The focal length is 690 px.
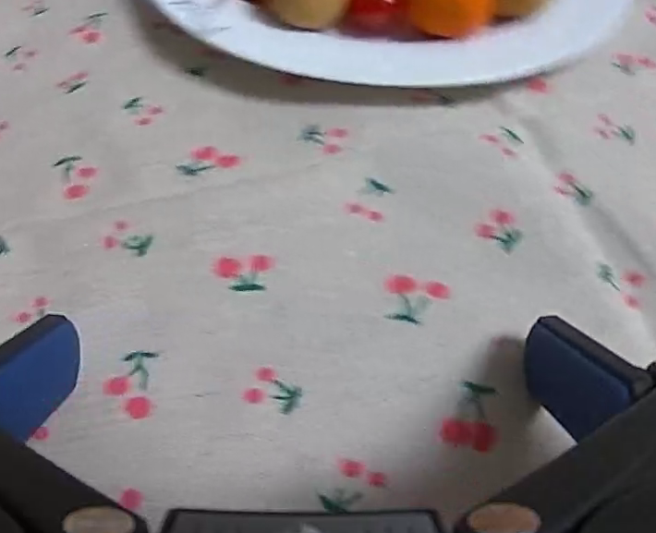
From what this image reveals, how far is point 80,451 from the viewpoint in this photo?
14.3 centimetres

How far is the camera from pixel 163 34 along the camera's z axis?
0.236 meters

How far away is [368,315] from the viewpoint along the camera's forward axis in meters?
0.166

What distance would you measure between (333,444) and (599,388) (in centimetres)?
6.1

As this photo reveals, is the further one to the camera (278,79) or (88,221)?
(278,79)

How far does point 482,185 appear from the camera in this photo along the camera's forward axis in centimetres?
18.9

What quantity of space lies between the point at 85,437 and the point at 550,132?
15.7 cm

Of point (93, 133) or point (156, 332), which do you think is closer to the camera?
point (156, 332)

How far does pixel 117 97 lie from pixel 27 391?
13.2 cm

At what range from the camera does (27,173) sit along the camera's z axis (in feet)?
0.638

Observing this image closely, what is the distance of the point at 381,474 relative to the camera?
14.1 centimetres

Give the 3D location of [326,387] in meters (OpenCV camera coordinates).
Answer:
(0.000, 0.027, 0.154)

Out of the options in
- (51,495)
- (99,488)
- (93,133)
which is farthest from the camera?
(93,133)

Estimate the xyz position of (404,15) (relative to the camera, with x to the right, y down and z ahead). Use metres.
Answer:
(0.026, -0.084, 0.221)

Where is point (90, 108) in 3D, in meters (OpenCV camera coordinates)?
(-0.078, -0.051, 0.213)

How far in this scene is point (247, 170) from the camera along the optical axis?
194mm

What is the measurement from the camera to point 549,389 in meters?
0.127

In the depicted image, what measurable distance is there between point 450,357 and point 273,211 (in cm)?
6.2

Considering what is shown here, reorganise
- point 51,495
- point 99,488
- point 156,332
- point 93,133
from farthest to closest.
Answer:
1. point 93,133
2. point 156,332
3. point 99,488
4. point 51,495

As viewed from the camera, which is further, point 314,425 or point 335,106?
point 335,106

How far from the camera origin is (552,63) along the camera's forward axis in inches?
8.12

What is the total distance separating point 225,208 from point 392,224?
0.147 ft

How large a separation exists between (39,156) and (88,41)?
6.1 cm
